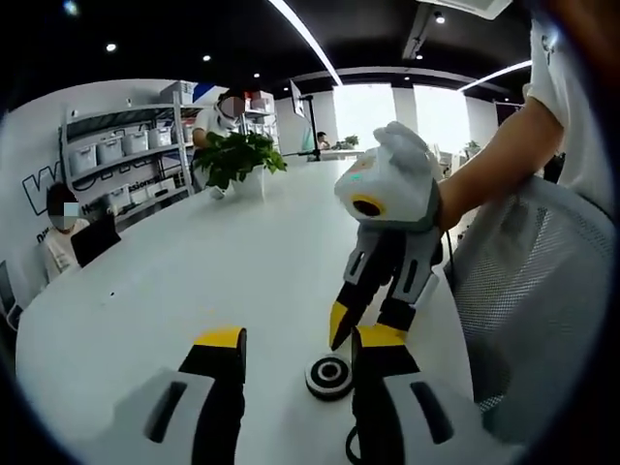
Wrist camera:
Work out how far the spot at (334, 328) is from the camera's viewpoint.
0.182 m

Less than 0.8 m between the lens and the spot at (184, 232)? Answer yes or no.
yes

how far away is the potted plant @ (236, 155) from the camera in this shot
0.696 m

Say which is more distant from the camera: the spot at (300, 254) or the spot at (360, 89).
the spot at (360, 89)

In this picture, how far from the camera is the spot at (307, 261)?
0.342 m

